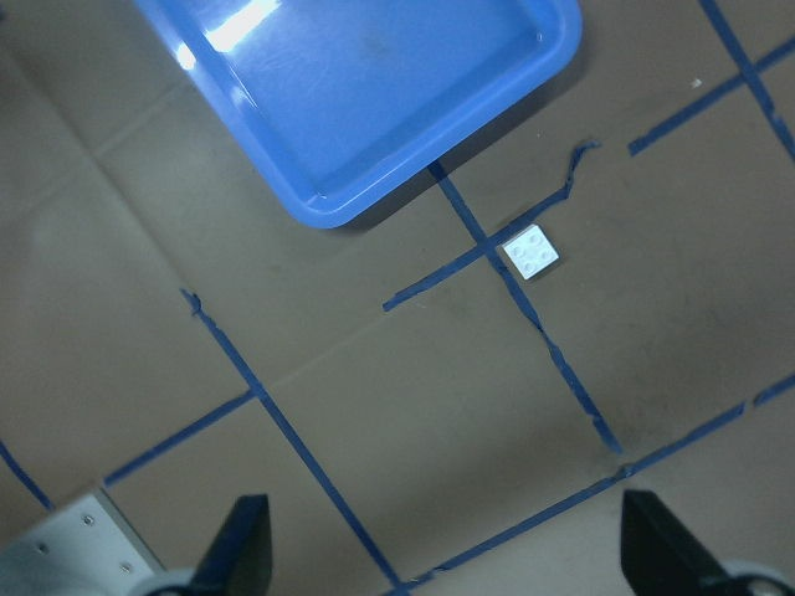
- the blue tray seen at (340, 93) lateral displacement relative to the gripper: 61mm left
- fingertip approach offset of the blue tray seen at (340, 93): 329mm
